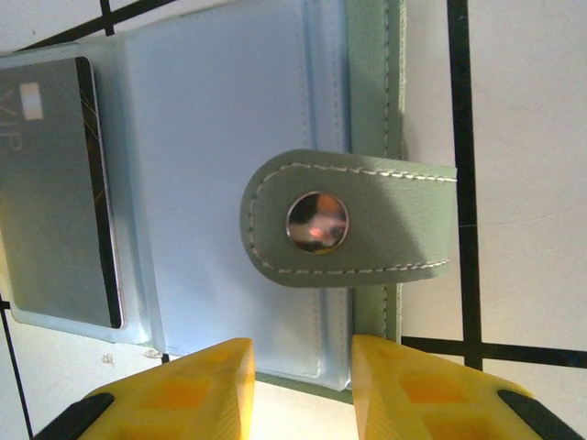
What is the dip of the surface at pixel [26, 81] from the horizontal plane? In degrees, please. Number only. 3
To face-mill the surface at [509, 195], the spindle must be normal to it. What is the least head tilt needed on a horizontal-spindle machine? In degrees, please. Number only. 90
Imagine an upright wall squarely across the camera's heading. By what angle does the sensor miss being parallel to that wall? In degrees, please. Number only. 64
